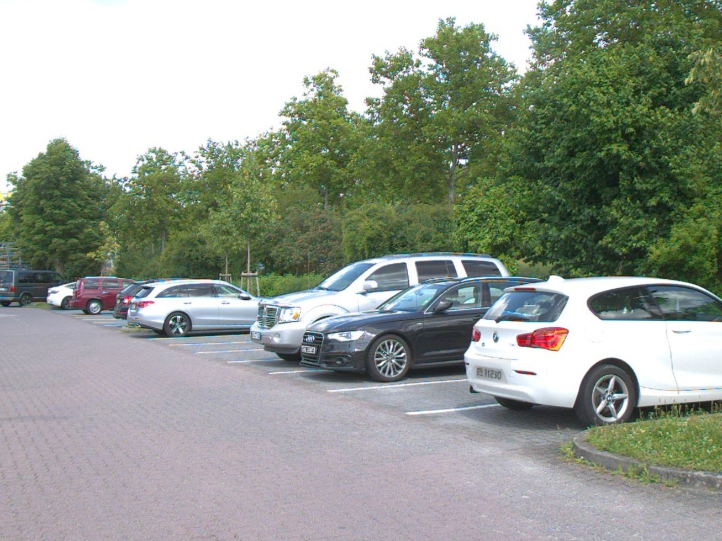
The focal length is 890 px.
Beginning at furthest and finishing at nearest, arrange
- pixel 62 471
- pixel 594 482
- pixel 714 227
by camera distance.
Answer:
pixel 714 227 > pixel 62 471 > pixel 594 482

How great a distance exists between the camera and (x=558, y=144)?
21791mm

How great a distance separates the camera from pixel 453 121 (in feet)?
136

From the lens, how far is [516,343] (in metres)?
8.89

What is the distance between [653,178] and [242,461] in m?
14.8

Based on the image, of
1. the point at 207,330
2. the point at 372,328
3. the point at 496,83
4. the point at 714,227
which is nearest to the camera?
the point at 372,328

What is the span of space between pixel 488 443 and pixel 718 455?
84.8 inches

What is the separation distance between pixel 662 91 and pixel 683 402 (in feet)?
44.8

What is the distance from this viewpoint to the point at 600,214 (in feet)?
70.1

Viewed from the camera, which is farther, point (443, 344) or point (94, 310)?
point (94, 310)

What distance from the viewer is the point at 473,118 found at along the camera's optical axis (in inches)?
1640

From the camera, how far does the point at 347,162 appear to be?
56.7 metres

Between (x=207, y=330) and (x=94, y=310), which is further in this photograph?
(x=94, y=310)

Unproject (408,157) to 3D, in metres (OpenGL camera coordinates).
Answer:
(2.36, 5.35, -44.14)

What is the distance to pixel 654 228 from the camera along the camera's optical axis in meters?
19.4

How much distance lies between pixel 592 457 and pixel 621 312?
3.14m

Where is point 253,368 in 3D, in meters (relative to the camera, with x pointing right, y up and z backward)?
(-1.87, -1.62, -15.51)

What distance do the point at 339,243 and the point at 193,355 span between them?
19611 mm

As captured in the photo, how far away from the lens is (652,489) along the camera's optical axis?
6357 millimetres

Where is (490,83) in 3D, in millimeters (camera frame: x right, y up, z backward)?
(6298, 8673, -43209)

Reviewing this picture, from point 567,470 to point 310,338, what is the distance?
695cm

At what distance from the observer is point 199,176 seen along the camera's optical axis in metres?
71.2

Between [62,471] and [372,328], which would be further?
[372,328]
